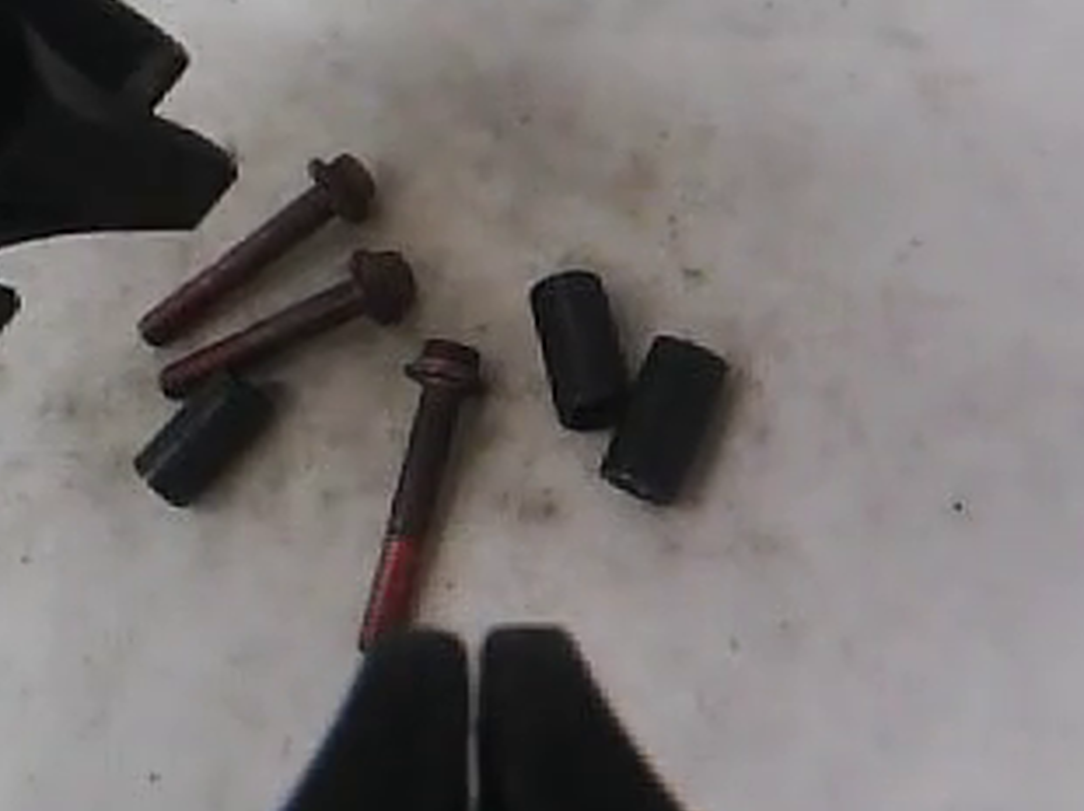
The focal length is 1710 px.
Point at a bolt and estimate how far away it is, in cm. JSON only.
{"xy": [340, 194], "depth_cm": 43.7}
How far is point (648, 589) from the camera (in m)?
0.372
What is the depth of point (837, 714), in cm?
34.4
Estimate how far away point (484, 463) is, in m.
0.402
